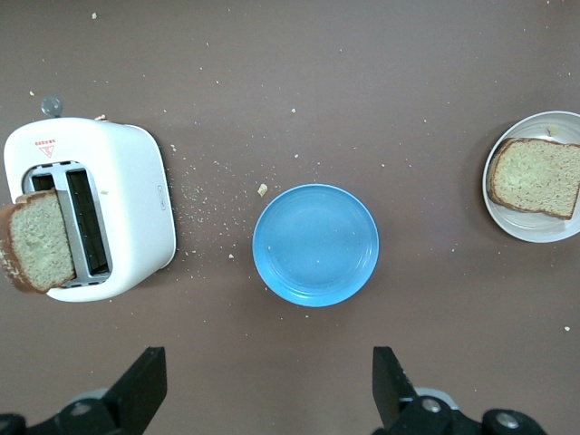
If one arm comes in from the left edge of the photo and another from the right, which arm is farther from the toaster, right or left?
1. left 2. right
2
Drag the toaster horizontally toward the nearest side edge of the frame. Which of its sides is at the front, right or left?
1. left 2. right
1
